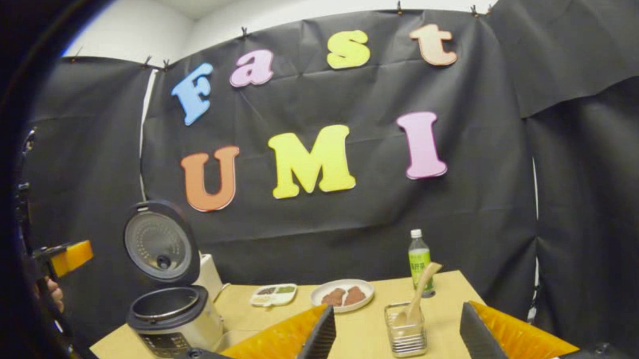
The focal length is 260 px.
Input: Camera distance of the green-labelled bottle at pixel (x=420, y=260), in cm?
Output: Approximately 63 centimeters.
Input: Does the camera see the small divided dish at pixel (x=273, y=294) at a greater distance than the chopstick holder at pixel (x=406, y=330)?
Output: Yes.
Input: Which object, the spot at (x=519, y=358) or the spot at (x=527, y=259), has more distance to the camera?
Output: The spot at (x=527, y=259).
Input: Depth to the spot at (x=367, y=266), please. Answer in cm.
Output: Approximately 99 centimeters.
